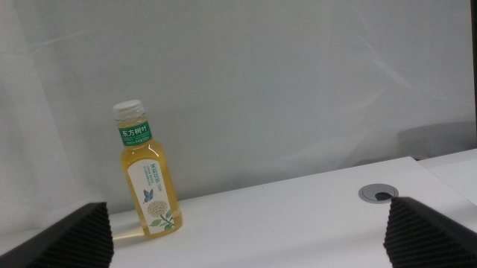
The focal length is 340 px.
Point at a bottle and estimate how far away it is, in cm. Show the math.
Location: (143, 156)
Endpoints: (125, 101), (165, 234)
Span in pixels = √((165 - 125)² + (234 - 101)²) = 139 px
Physical span ≈ 21.4 cm
Distance = focal length · physical span / span in pixels = 340 · 21.4 / 139 = 52.3 cm
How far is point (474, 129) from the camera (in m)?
0.671
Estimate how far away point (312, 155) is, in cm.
64.6
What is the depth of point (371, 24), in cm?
57.6
